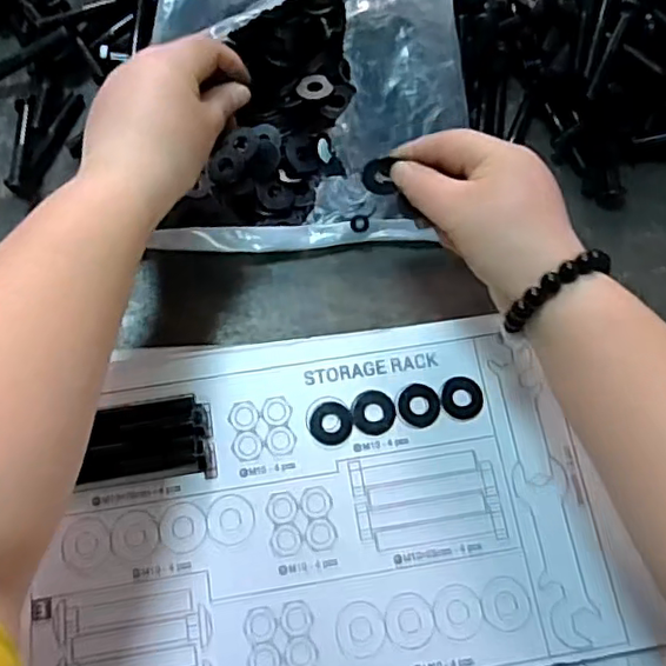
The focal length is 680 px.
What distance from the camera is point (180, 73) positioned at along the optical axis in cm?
33.3

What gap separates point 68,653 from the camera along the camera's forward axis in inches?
13.45

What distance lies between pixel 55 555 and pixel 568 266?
29.7 cm

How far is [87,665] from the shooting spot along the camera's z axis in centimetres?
34.0

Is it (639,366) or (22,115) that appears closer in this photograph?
(639,366)

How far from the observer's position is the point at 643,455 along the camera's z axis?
11.08 inches

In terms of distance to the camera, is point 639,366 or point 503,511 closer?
point 639,366

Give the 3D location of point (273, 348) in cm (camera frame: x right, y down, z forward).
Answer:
(-3.5, 0.9, 39.9)

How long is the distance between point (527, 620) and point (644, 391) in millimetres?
145

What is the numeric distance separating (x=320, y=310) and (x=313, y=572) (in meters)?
0.155

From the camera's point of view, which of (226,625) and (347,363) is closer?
(226,625)

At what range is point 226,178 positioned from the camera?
431 mm

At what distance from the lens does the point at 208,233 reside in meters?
0.416

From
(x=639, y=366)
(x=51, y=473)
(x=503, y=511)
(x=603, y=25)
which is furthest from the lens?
(x=603, y=25)

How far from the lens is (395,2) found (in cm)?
42.2

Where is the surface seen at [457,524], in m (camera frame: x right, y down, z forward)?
(0.067, 0.103, 0.366)

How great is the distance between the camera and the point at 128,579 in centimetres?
35.5

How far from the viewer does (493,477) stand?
0.374m

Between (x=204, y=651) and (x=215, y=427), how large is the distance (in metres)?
0.114

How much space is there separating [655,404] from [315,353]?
0.186m

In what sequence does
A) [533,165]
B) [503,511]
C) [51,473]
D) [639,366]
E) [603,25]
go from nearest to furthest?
[51,473]
[639,366]
[533,165]
[503,511]
[603,25]

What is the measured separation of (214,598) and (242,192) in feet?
0.790

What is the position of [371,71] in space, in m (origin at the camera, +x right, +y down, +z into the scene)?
(0.023, -0.161, 0.416)
